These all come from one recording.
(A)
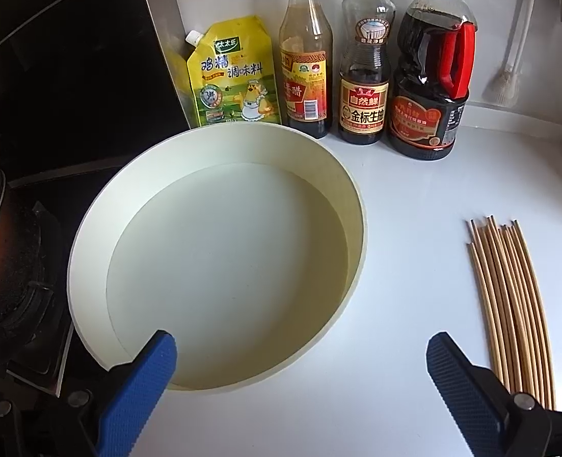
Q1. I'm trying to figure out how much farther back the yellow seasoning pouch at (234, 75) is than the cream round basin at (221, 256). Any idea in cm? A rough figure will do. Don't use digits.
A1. Ten centimetres

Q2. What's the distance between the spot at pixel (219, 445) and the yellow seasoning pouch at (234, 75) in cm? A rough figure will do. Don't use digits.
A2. Forty-five centimetres

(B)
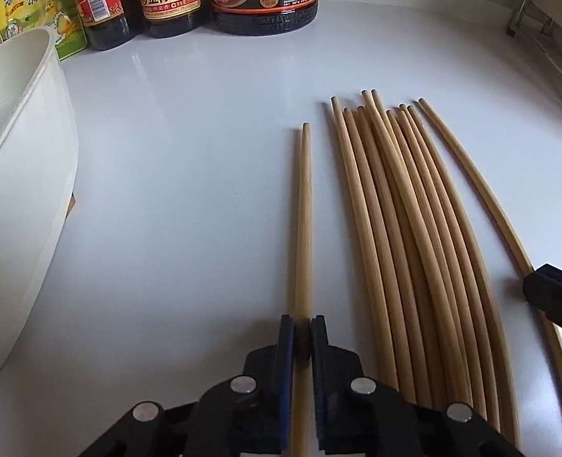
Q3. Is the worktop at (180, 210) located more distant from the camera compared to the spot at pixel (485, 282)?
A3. Yes

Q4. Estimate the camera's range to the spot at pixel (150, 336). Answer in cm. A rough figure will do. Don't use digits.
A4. Thirteen centimetres

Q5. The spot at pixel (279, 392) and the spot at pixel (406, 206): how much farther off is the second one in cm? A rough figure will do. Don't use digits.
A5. Seven centimetres

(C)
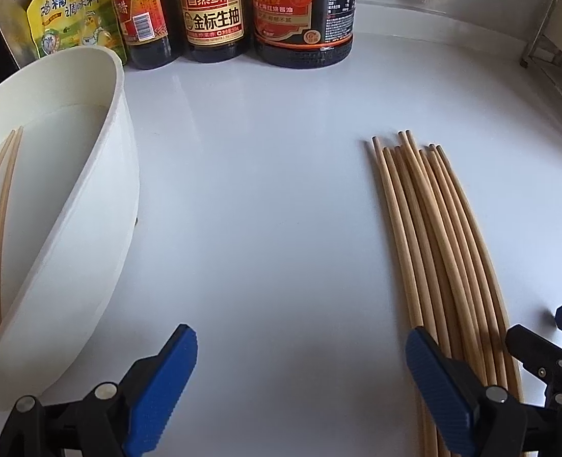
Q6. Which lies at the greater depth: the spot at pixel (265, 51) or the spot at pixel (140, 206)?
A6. The spot at pixel (265, 51)

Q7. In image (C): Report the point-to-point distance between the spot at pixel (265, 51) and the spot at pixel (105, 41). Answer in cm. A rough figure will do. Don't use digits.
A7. Twenty centimetres

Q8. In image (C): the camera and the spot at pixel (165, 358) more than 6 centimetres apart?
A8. Yes

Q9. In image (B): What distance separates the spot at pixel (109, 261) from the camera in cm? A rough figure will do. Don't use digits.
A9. Fourteen centimetres

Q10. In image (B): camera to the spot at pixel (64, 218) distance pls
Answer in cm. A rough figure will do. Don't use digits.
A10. Fifteen centimetres

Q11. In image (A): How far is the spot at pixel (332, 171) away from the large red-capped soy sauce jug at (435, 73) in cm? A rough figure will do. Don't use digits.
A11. Eighteen centimetres

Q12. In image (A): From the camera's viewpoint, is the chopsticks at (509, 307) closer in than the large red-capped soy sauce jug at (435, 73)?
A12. Yes

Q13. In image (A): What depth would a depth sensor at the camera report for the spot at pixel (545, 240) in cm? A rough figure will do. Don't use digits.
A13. Twenty-nine centimetres

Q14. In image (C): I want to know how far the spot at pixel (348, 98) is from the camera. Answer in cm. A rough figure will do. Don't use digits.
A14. Twenty-five centimetres

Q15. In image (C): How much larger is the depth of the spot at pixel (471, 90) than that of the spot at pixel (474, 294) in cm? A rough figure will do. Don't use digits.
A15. Eleven centimetres

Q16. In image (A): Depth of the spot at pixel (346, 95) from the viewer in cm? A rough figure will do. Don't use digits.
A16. Thirty-six centimetres

